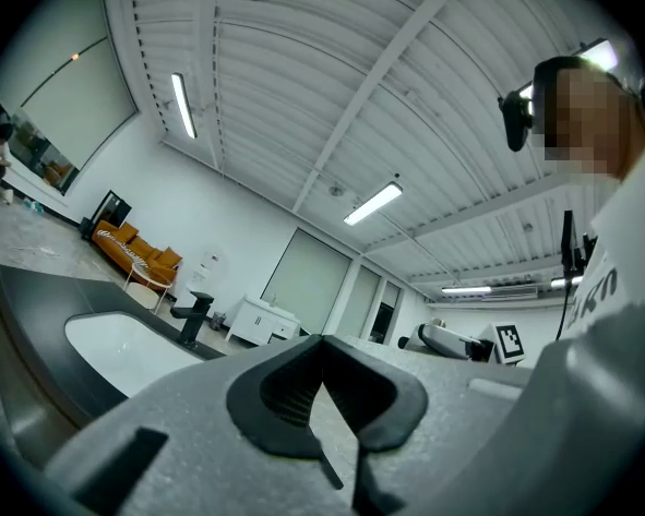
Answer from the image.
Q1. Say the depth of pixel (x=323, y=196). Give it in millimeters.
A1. 2928

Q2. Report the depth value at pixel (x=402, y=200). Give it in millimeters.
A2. 2251

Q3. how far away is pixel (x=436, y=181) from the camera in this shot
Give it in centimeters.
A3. 171.5

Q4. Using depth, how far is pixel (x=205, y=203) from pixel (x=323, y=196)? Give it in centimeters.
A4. 247.8

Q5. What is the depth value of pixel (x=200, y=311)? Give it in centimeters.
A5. 45.8

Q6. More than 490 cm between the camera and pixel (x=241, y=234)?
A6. no

